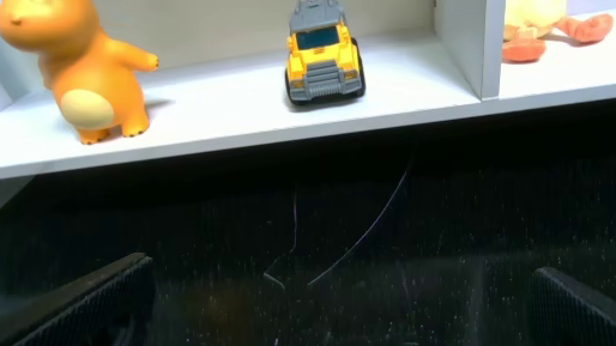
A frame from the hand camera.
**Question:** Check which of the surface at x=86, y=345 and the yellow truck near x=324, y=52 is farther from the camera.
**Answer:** The yellow truck near x=324, y=52.

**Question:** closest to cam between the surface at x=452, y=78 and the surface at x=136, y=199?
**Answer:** The surface at x=452, y=78.

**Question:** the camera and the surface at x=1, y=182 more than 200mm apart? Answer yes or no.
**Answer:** Yes.

